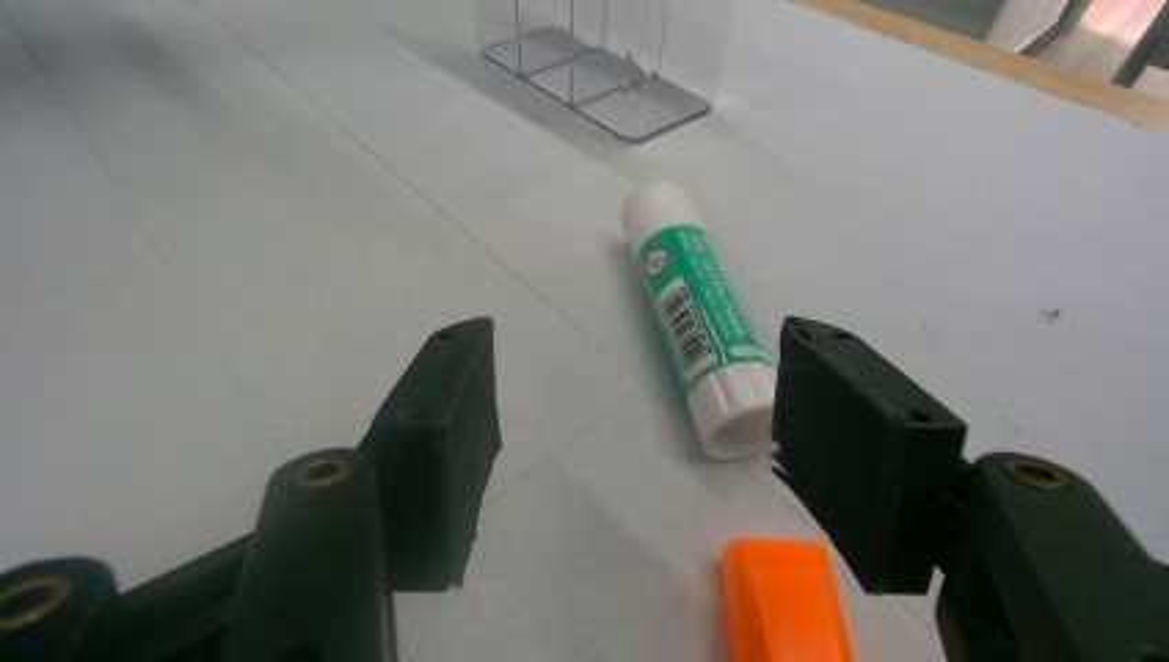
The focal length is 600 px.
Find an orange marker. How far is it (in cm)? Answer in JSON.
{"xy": [781, 594], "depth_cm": 12.7}
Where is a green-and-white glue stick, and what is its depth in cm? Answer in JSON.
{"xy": [696, 329], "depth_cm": 16.6}
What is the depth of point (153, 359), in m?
0.184
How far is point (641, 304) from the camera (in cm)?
20.4
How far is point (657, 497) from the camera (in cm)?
15.7
